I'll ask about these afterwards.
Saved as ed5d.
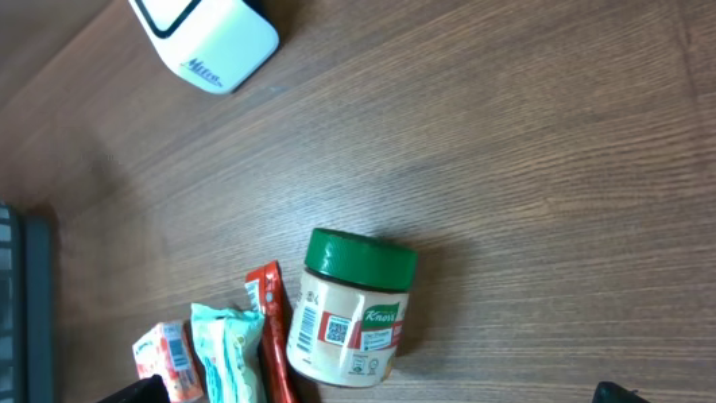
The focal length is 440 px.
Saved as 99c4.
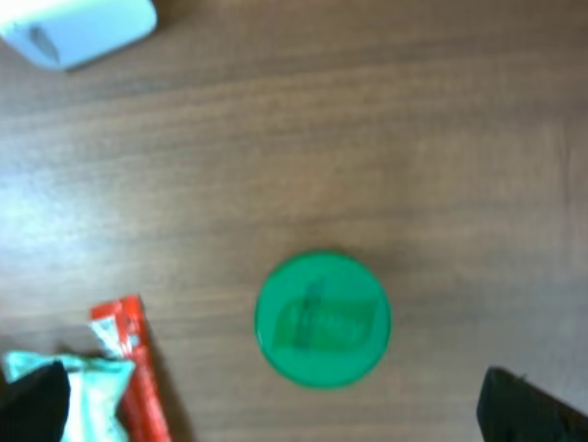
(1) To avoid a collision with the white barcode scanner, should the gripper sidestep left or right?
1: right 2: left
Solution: 1
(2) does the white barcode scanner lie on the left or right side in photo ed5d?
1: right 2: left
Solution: 2
